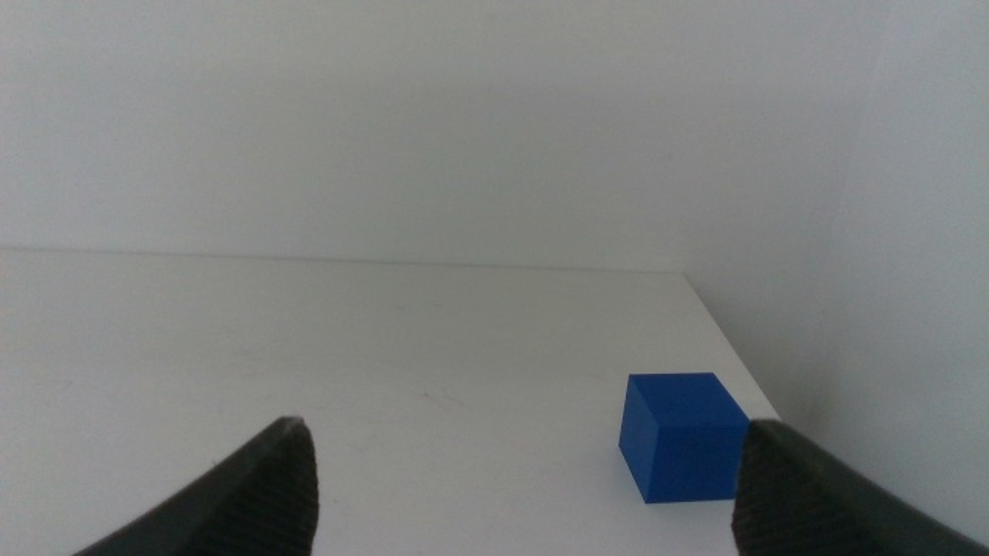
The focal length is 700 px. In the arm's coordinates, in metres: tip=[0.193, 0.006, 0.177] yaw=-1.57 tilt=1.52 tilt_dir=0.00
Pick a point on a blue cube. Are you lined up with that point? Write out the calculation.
Blue cube: at (685, 422)
Going straight down, the gripper lands: below the image
Gap right in the image: about 0.101 m
Gap up in the image: about 0.205 m
Image right, in the arm's axes = (cos(yaw), sin(yaw)) = (cos(-1.57), sin(-1.57)) = (0.001, -1.000)
Image up, in the arm's axes = (-sin(yaw), cos(yaw)) = (1.000, 0.001)
Move = gap right * image right + gap up * image up = 0.101 * (0.001, -1.000) + 0.205 * (1.000, 0.001) = (0.205, -0.101) m
Goal = tip + move = (0.193, 0.006) + (0.205, -0.101) = (0.398, -0.095) m
Length of the move = sqrt(0.205^2 + (-0.101)^2) = 0.229 m
Lined up (within 0.02 m)? 0.229 >= 0.02, so no
